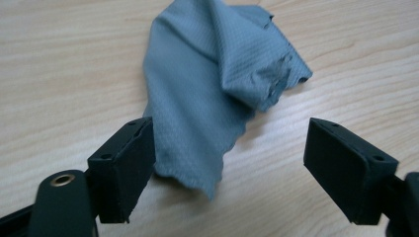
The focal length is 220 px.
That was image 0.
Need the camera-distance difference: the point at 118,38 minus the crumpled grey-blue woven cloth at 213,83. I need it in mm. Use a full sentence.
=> With the crumpled grey-blue woven cloth at 213,83 set to zero depth, the point at 118,38 sits at 28 mm.
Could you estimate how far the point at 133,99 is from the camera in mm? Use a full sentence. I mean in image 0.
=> The camera sees the point at 133,99 at a depth of 149 mm.
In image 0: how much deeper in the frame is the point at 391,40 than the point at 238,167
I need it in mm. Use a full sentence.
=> Subtracting the depth of the point at 238,167 from that of the point at 391,40 gives 76 mm.
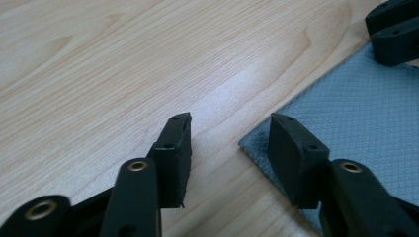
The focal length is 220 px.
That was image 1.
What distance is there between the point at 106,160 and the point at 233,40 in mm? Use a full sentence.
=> The straight-line distance between the point at 106,160 and the point at 233,40 is 109 mm.
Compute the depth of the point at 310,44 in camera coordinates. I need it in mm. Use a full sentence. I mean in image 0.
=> The point at 310,44 lies at roughly 194 mm from the camera.
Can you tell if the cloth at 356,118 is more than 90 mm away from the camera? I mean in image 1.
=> Yep.
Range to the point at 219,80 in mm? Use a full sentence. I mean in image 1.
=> The estimated depth of the point at 219,80 from the camera is 131 mm.
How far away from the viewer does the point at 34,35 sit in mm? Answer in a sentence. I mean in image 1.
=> The distance from the camera to the point at 34,35 comes out to 143 mm.
